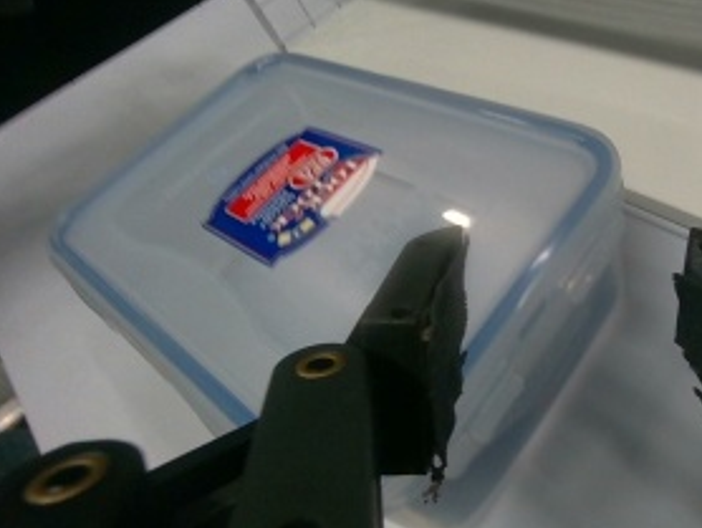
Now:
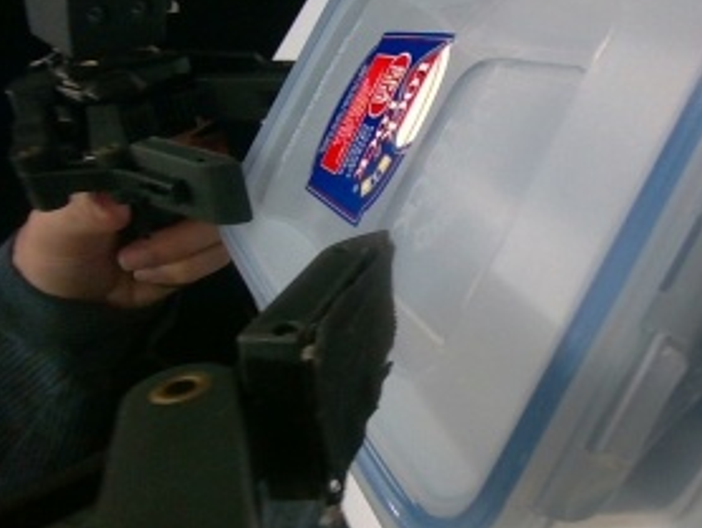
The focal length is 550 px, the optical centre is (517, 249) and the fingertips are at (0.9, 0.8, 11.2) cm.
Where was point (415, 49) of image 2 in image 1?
[341, 149]
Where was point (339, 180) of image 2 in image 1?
[250, 228]
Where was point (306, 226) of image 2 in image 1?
[203, 259]
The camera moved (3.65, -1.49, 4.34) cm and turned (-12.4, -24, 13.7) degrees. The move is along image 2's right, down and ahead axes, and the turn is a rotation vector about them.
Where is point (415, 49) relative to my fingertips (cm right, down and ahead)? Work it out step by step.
Same point in image 1: (341, 149)
Lens distortion: small
Without the rotation = (341, 149) rotated by (12.4, 24, -13.7) degrees = (540, 46)
Disparity in x = 540 - 415 = 125 px
Pixels from centre = 540 - 517 = 23 px
Depth = (focal length × move right - pixels from centre × move ahead) / disparity = (550 × 3.65 - 23 × 4.34) / 125 = (2007.5 - 99.82) / 125 = 1907.68 / 125 = 15.3 cm
Right of the camera = (x - centre x) × depth / focal length = (415 - 517) × 15.3 / 550 = -2.8 cm
Down from the camera = (y - centre y) × depth / focal length = (49 - 249) × 15.3 / 550 = -5.6 cm
Offset = (right, down, depth) - fingertips = (-2.8, -5.6, 15.3) - (0.9, 0.8, 11.2) = (-3.7, -6.4, 4.1) cm
Is that point where the fingertips would close? no
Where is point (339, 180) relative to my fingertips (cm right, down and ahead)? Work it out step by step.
Same point in image 1: (250, 228)
Lens distortion: small
Without the rotation = (250, 228) rotated by (12.4, 24, -13.7) degrees = (484, 147)
Disparity in x = 484 - 339 = 145 px
Pixels from centre = 484 - 517 = -33 px
Depth = (focal length × move right - pixels from centre × move ahead) / disparity = (550 × 3.65 - (-33) × 4.34) / 145 = (2007.5 - (-143.22)) / 145 = 2150.72 / 145 = 14.8 cm
Right of the camera = (x - centre x) × depth / focal length = (339 - 517) × 14.8 / 550 = -4.8 cm
Down from the camera = (y - centre y) × depth / focal length = (180 - 249) × 14.8 / 550 = -1.9 cm
Offset = (right, down, depth) - fingertips = (-4.8, -1.9, 14.8) - (0.9, 0.8, 11.2) = (-5.7, -2.7, 3.6) cm
Is that point where the fingertips would close? no
